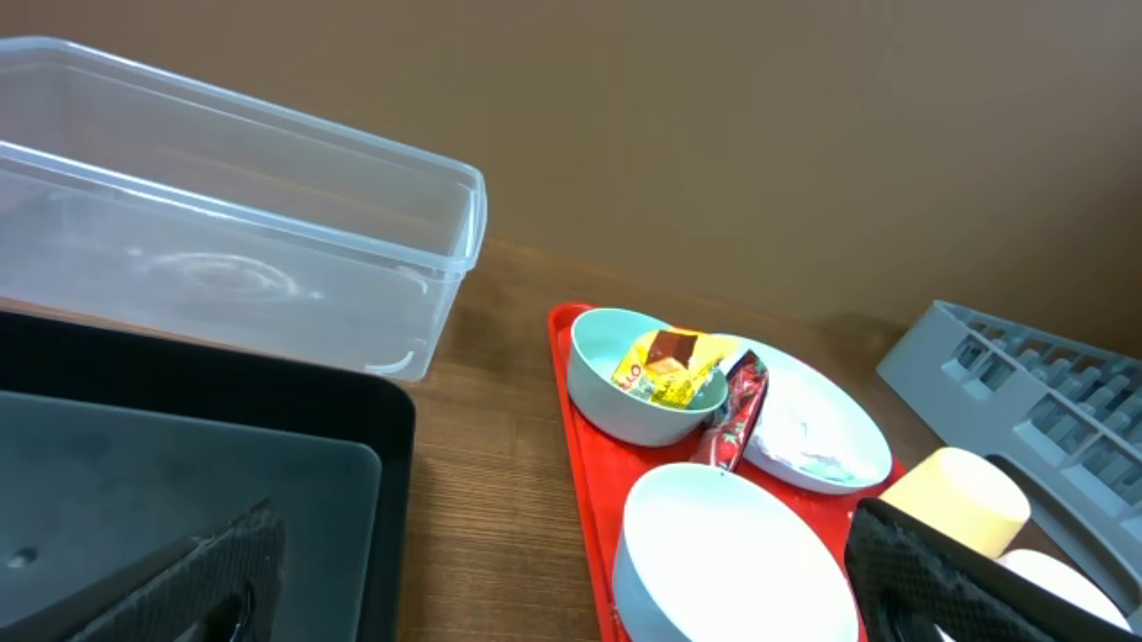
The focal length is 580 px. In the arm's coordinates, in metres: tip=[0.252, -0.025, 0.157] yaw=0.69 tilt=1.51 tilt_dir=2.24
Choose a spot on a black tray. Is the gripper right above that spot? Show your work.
Black tray: pixel (74, 362)
Spot straight below the gripper: below the image
Offset right in the image ≈ -0.196 m
Offset up in the image ≈ 0.160 m
Image right, in the arm's axes = (cos(yaw), sin(yaw)) = (cos(0.69), sin(0.69)) = (0.771, 0.637)
Image up, in the arm's axes = (-sin(yaw), cos(yaw)) = (-0.637, 0.771)
Move = offset right × image right + offset up × image up = -0.196 × (0.771, 0.637) + 0.160 × (-0.637, 0.771) = (-0.253, -0.001) m
Goal = tip + move = (0.252, -0.025) + (-0.253, -0.001) = (-0.001, -0.026) m
Distance to move = √((-0.253)² + (-0.001)²) = 0.253 m
Lined up (within 0.02 m)? 0.253 ≥ 0.02, so no
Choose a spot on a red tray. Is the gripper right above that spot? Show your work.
Red tray: pixel (612, 462)
Spot straight below the gripper: below the image
Offset right in the image ≈ 0.091 m
Offset up in the image ≈ 0.218 m
Image right, in the arm's axes = (cos(yaw), sin(yaw)) = (cos(0.69), sin(0.69)) = (0.771, 0.637)
Image up, in the arm's axes = (-sin(yaw), cos(yaw)) = (-0.637, 0.771)
Move = offset right × image right + offset up × image up = 0.091 × (0.771, 0.637) + 0.218 × (-0.637, 0.771) = (-0.069, 0.226) m
Goal = tip + move = (0.252, -0.025) + (-0.069, 0.226) = (0.183, 0.201) m
Distance to move = √((-0.069)² + 0.226²) = 0.236 m
Lined up (within 0.02 m)? 0.236 ≥ 0.02, so no
